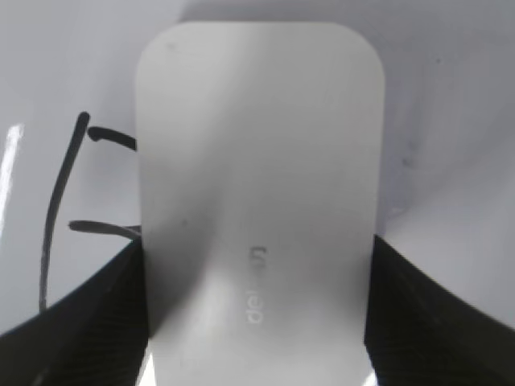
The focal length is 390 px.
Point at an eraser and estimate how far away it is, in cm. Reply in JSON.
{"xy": [257, 201], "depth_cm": 9.6}
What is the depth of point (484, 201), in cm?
13.3
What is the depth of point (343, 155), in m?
0.094
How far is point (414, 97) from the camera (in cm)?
12.6
